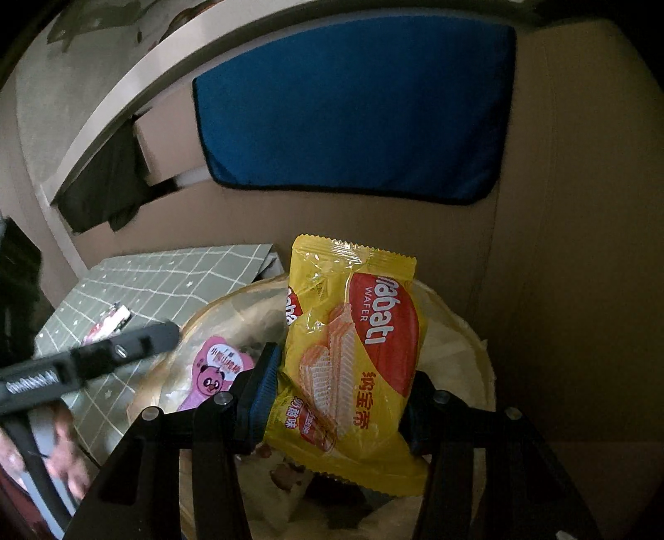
Q: Can you tell how far pixel (184, 161) is from the camera?
A. 14.8 cm
B. 30.9 cm
C. 7.0 cm
D. 64.9 cm
A: B.
Q: what's the real distance pixel (304, 67) to pixel (242, 120)
A. 5.6 cm
B. 9.8 cm
A: B.
Q: How far is it from pixel (130, 168) over to pixel (482, 335)?
A. 121.6 cm
B. 67.8 cm
A: B.
Q: What distance is there between pixel (431, 388) and pixel (184, 161)?
A. 40.6 cm
B. 81.1 cm
C. 20.4 cm
D. 10.2 cm
A: A.
Q: Pixel (304, 67) and pixel (431, 388): which one is nearer to the camera?
A. pixel (431, 388)
B. pixel (304, 67)
A: A.
